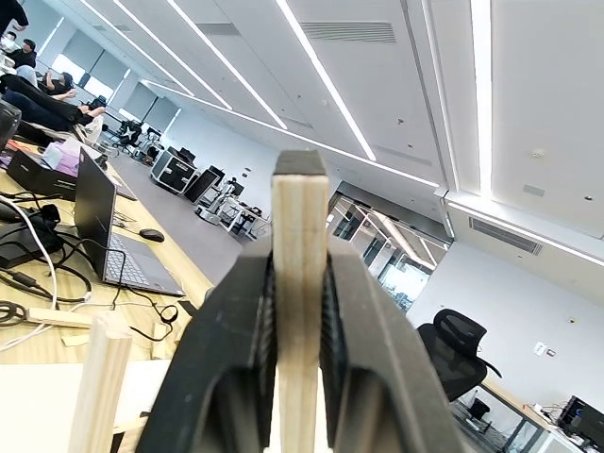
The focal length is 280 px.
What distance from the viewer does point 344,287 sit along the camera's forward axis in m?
0.068

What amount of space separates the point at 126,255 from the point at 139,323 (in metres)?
0.332

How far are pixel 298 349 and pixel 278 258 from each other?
1.20 inches

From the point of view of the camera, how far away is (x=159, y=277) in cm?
87.1

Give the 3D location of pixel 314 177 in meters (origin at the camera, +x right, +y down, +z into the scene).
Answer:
(0.003, -0.013, 0.067)

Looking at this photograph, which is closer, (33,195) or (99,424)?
(99,424)

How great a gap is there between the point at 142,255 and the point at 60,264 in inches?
12.39

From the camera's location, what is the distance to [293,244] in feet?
0.238

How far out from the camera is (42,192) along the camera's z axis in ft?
2.986

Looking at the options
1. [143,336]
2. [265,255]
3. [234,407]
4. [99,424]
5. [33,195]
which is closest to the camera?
[234,407]

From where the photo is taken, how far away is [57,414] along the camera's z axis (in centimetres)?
36.2

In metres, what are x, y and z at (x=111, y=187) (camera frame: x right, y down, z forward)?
(-0.429, -0.104, 0.655)

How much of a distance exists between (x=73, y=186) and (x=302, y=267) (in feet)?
3.953

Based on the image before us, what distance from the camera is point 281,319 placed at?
8.0 centimetres

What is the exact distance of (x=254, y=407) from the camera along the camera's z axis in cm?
5.7

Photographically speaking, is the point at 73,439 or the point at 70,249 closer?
the point at 73,439

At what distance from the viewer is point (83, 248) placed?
75.7cm

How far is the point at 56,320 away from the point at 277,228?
2.005 feet

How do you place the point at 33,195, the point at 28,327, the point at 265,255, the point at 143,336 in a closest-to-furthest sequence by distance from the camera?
the point at 265,255
the point at 28,327
the point at 143,336
the point at 33,195

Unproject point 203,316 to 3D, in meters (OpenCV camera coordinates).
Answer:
(-0.021, 0.018, 0.062)

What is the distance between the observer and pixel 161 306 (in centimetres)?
74.8

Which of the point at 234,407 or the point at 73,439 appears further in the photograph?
the point at 73,439

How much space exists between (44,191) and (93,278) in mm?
470
